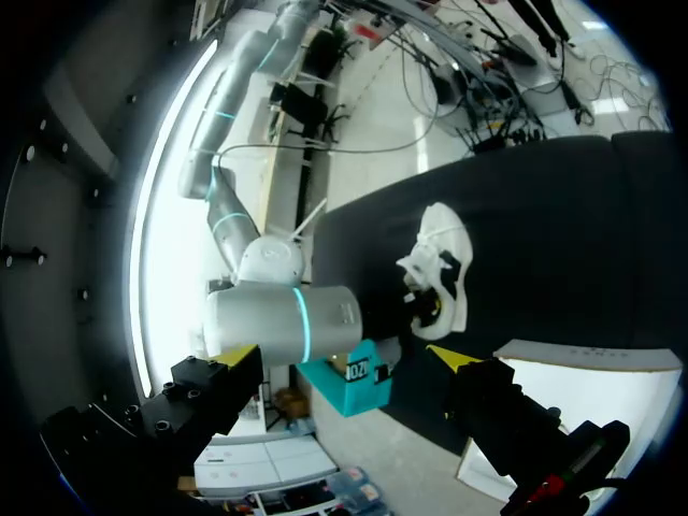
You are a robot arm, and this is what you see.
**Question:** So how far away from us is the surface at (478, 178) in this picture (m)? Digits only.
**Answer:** 0.40

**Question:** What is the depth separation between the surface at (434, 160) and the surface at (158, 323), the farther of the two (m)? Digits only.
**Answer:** 0.92

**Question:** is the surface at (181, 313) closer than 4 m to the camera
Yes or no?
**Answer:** yes

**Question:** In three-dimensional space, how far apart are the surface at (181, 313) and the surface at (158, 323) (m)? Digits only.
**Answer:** 0.43

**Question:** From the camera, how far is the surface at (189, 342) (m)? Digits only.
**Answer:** 2.54

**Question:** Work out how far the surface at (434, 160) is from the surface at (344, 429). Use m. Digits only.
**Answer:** 2.76

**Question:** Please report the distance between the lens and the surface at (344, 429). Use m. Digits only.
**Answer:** 2.07

